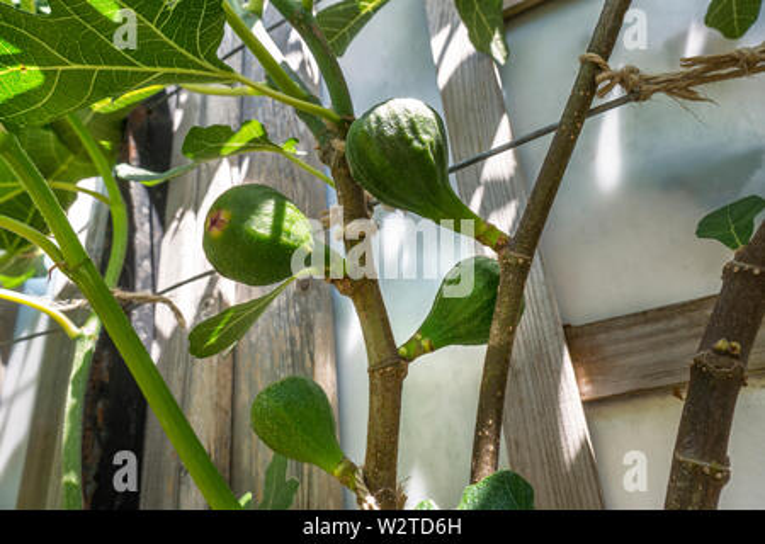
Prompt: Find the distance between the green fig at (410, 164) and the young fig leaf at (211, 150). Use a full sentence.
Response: The distance of the green fig at (410, 164) from the young fig leaf at (211, 150) is about 11.2 centimetres.

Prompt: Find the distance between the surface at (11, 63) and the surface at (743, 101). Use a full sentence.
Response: The distance of the surface at (11, 63) from the surface at (743, 101) is about 29.5 centimetres.

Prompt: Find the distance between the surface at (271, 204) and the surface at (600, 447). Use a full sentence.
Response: The distance of the surface at (271, 204) from the surface at (600, 447) is about 18.2 centimetres.

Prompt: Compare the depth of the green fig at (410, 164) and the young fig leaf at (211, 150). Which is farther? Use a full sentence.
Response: Of the green fig at (410, 164) and the young fig leaf at (211, 150), the one farther from the camera is the young fig leaf.

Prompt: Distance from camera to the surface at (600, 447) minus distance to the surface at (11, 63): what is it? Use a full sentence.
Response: Seen from the camera, the surface at (600, 447) lies further off than the surface at (11, 63) by about 10.4 centimetres.

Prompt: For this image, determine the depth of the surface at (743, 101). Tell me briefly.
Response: The surface at (743, 101) is at a depth of 42.7 centimetres.

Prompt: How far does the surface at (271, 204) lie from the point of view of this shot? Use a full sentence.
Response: Along the camera's viewing axis, the surface at (271, 204) is 34.8 centimetres out.

